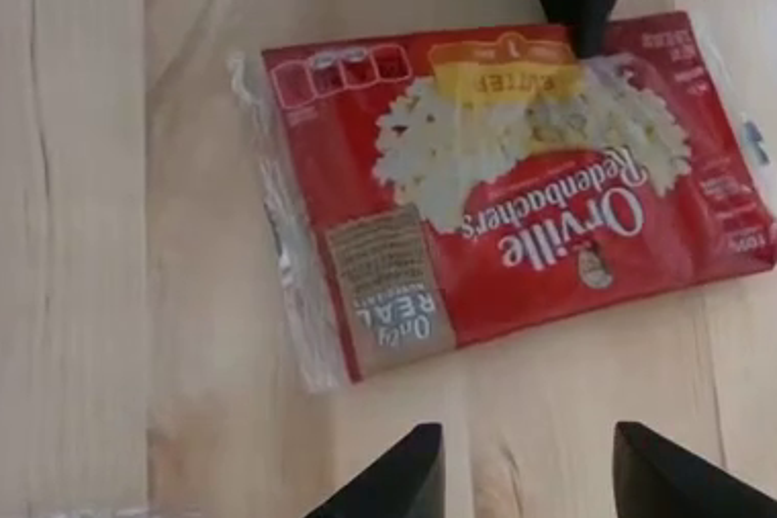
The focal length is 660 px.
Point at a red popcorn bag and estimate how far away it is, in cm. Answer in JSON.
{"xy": [516, 185], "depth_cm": 20.9}
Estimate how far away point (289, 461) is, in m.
0.19
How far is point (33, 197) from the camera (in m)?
0.18
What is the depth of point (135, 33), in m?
0.20
